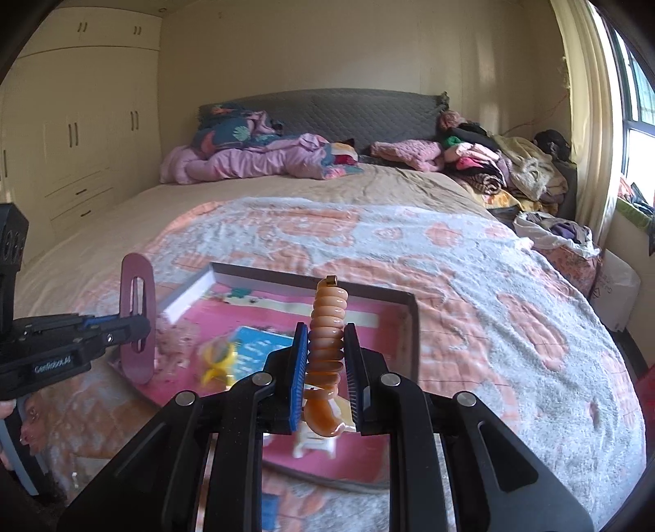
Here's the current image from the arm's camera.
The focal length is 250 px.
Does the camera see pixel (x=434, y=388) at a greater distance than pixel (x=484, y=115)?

No.

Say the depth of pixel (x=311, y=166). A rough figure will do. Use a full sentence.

The camera is separated from pixel (x=311, y=166) by 1099 mm.

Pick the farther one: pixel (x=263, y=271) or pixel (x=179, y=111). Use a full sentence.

Between pixel (x=263, y=271) and pixel (x=179, y=111), the more distant from the lens is pixel (x=179, y=111).

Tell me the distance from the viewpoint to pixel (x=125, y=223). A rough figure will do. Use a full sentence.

From the lens, pixel (x=125, y=223) is about 735 mm away.

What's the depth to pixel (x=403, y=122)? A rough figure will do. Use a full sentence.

The camera sees pixel (x=403, y=122) at a depth of 1611 mm.

